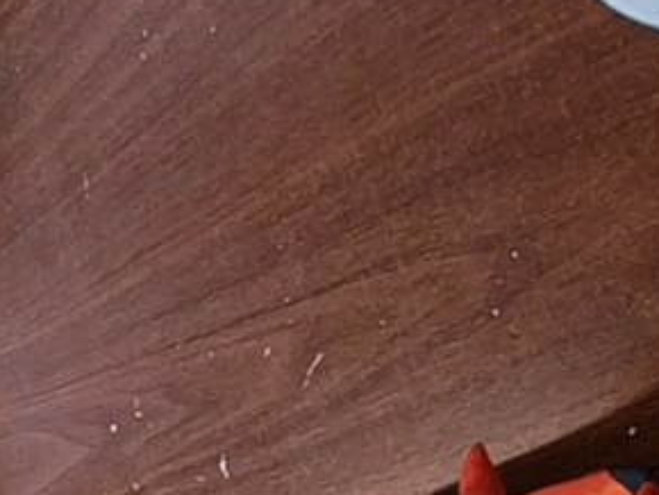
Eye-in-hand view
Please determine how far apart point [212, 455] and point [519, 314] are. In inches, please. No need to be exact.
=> Approx. 5 in
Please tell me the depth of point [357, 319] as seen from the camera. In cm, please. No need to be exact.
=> Approx. 23 cm
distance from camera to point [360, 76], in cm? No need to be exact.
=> Approx. 22 cm
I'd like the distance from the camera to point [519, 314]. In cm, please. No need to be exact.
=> Approx. 20 cm
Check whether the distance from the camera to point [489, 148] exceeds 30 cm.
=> No
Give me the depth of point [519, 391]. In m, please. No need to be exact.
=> Approx. 0.20 m
